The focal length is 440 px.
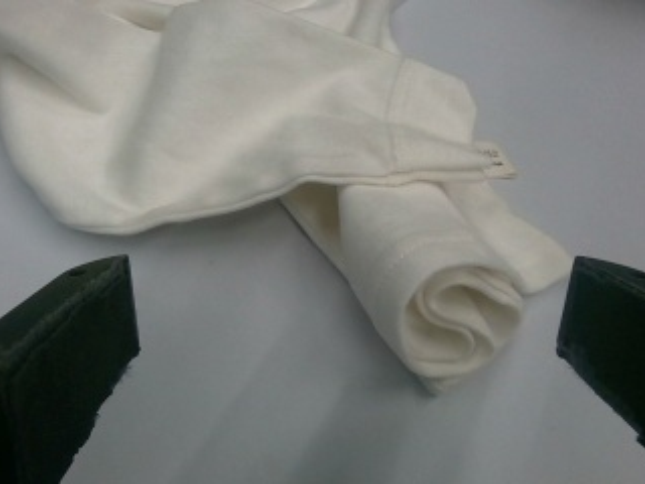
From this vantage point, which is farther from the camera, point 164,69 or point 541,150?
point 541,150

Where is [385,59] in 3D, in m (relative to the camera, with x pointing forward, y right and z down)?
(0.192, 0.028, -0.080)

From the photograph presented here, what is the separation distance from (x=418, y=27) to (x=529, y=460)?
0.806ft

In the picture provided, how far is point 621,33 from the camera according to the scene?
0.310 metres

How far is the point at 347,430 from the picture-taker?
135mm

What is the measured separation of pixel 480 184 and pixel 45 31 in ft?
0.640

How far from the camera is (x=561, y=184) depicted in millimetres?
213

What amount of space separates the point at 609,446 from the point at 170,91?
203 millimetres

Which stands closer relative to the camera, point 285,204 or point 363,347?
point 363,347

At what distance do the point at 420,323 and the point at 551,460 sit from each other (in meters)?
0.060

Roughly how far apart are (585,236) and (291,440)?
0.155 metres

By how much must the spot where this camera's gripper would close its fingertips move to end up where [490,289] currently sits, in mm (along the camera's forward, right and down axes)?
(17, 44, 6)

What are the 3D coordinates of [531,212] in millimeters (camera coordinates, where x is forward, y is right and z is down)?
(200, 94, -13)

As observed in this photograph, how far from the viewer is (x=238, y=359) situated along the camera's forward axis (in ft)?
0.468

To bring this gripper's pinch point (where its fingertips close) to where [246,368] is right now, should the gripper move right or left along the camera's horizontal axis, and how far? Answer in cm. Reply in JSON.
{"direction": "left", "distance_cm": 3.1}

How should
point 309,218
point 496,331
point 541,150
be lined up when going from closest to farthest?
point 496,331, point 309,218, point 541,150

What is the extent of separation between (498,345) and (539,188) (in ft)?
0.312

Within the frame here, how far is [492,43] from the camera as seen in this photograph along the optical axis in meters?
0.277

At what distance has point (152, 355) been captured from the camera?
0.138m

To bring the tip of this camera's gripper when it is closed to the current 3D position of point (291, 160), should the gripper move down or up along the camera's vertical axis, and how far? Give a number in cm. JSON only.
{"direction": "up", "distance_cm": 3.7}

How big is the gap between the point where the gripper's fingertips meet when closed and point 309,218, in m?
0.060

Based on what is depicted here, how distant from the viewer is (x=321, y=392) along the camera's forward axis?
141mm

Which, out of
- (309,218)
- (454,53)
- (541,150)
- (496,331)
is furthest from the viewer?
(454,53)

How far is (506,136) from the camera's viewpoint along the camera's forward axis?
228mm

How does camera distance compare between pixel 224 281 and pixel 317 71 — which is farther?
pixel 317 71

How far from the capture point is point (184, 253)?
0.162 m

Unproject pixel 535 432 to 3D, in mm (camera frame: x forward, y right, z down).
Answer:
(144, 70, 62)
